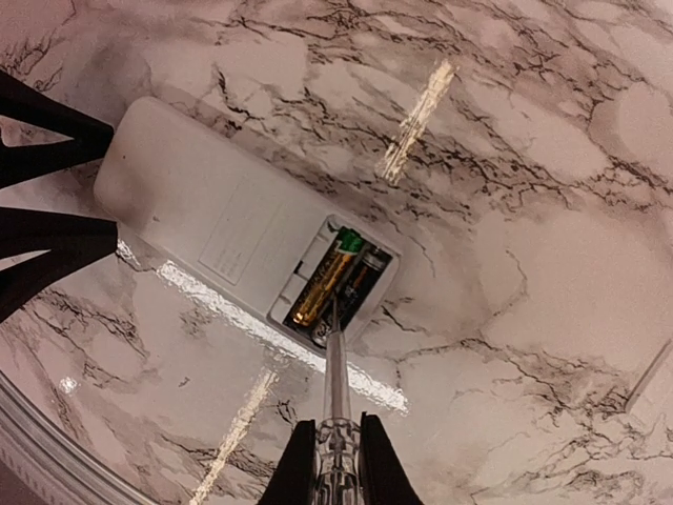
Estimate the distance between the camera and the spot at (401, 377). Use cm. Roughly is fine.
About 15cm from the camera.

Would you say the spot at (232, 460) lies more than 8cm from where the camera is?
yep

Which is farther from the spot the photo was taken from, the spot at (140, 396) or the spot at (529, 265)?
The spot at (140, 396) lies farther out.

